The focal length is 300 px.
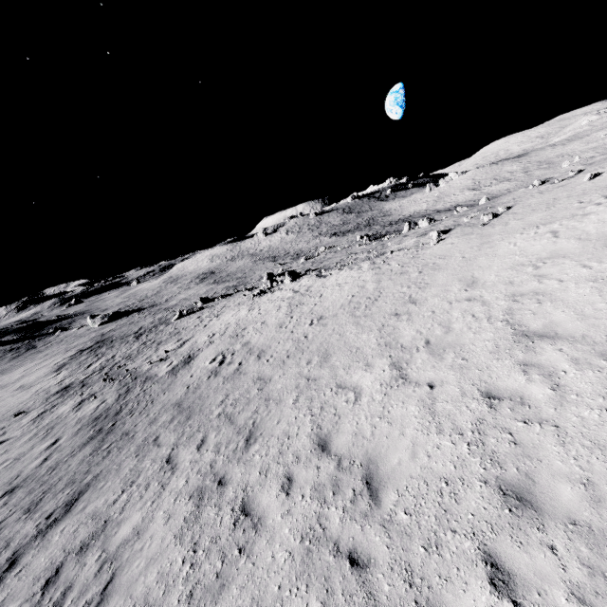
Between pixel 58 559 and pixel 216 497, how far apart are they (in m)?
4.23

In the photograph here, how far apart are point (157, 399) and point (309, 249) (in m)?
58.4

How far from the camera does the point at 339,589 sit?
4.59m

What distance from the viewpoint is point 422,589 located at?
418 cm

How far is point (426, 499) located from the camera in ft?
17.1

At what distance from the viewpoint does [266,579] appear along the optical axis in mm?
5141

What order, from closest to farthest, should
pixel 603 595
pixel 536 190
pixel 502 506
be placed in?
pixel 603 595 → pixel 502 506 → pixel 536 190

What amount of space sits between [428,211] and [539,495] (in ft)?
237

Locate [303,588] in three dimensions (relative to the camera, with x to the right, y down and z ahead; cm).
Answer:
(1, 450, 479)

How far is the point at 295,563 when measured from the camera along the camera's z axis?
5.18m

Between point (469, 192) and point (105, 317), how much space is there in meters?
86.4

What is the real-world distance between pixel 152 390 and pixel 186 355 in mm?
4155

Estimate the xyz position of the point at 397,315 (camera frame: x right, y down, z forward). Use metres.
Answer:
(3.66, 0.46, 11.78)

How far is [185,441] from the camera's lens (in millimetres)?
10195

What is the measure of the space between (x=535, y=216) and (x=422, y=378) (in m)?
10.5

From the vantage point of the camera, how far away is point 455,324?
9375 mm

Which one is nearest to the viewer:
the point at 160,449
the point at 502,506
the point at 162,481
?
the point at 502,506

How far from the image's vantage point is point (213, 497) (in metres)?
7.36

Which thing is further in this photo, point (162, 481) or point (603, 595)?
point (162, 481)

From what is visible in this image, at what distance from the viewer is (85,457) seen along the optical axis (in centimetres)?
1177

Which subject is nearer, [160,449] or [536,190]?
[160,449]

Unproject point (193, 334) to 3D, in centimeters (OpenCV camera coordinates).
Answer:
(-954, 266, 2620)

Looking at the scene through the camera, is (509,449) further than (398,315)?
No
